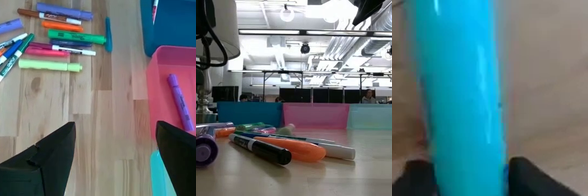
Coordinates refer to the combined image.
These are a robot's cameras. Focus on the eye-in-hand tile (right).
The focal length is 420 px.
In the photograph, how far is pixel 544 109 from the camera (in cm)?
9.1

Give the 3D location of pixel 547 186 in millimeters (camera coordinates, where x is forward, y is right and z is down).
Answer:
(91, 12, 19)

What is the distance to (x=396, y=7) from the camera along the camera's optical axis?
80 mm

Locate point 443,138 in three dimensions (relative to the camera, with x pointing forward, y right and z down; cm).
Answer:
(8.3, -1.0, 0.8)

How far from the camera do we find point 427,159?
0.307ft

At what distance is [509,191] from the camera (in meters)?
0.10

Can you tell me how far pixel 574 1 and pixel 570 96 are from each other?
0.065 ft

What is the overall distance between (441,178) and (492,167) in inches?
0.45

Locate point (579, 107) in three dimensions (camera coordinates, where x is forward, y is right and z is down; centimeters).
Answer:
(9.2, 1.9, 0.2)

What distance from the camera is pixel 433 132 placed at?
0.09m

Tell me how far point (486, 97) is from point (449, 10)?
0.061ft

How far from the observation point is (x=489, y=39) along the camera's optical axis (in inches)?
3.11

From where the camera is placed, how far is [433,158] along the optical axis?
0.293 feet

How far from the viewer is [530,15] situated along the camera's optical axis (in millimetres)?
83

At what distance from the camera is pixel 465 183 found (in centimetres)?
8.7
